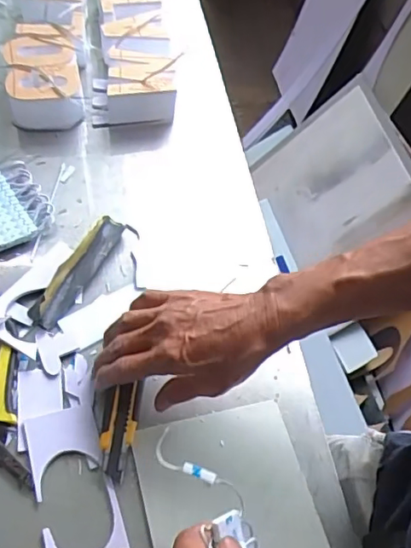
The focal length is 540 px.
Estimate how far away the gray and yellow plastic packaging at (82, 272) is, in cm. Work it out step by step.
Edge pixels: (115, 220), (36, 325)
Real span ≈ 13.1 cm
Span in pixels = √((115 − 36)² + (325 − 220)²) = 131 px
Depth = focal length × real span ÷ span in pixels = 540 × 13.1 ÷ 131 = 54.0 cm
